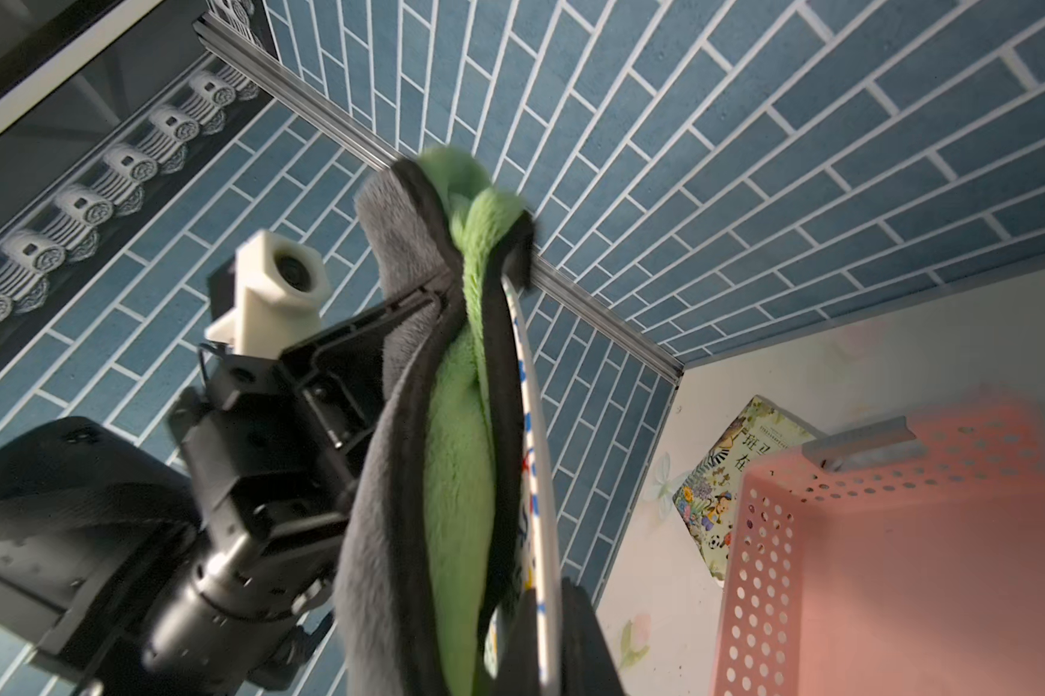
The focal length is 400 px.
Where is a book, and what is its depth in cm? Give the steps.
Location: (759, 433)
Endpoints: (695, 542), (779, 410)
Apparent span = sqrt((779 - 695)^2 + (542 - 410)^2) = 156 px
Real span ≈ 19.4 cm
Distance from the camera = focal length * real span / apparent span = 400 * 19.4 / 156 = 49.7 cm
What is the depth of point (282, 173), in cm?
62.2
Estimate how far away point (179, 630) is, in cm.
13.9
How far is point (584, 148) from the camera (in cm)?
50.4
